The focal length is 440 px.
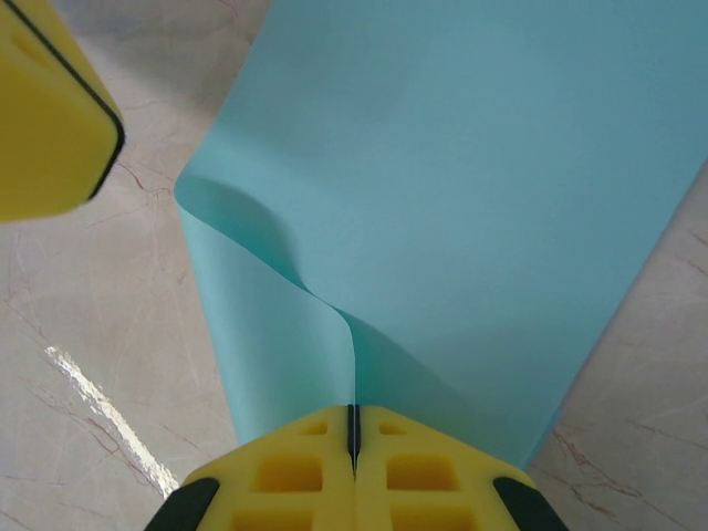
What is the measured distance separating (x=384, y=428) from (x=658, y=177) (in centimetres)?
6.7

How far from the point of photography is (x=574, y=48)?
0.08m

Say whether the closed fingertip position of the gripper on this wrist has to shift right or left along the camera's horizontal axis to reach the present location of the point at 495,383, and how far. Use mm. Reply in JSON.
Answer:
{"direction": "right", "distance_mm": 28}

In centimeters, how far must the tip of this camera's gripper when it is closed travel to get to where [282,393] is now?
1.9

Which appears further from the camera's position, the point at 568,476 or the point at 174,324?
the point at 174,324

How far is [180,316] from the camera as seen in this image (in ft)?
0.36

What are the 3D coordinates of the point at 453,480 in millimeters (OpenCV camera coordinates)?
(16, 32, 66)

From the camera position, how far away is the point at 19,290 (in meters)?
0.13

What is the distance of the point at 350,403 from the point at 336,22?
8.5 centimetres

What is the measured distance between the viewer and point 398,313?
93 millimetres

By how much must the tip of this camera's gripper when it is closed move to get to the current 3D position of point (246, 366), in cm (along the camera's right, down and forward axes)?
(-2.6, -1.2, 1.0)

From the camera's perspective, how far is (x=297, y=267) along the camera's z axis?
0.328 feet

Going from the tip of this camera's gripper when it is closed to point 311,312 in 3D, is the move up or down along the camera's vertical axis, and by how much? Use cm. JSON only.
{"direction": "up", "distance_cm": 2.5}

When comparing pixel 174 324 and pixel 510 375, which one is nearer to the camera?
pixel 510 375

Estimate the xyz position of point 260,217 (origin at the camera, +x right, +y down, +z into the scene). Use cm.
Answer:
(-2.1, -1.2, 10.3)

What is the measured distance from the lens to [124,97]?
4.58 inches

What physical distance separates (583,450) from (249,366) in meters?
0.07

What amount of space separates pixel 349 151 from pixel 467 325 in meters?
0.04

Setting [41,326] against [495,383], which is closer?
[495,383]

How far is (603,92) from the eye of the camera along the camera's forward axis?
0.265ft

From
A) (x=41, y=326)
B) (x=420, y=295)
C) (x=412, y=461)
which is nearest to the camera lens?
(x=412, y=461)

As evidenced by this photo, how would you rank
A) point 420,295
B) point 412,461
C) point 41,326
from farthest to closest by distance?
1. point 41,326
2. point 420,295
3. point 412,461

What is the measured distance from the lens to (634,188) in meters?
0.08

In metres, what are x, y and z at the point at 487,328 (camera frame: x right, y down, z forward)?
(0.028, 0.012, 0.087)

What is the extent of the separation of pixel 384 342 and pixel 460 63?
60mm

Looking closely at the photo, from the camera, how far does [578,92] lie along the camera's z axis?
82 mm
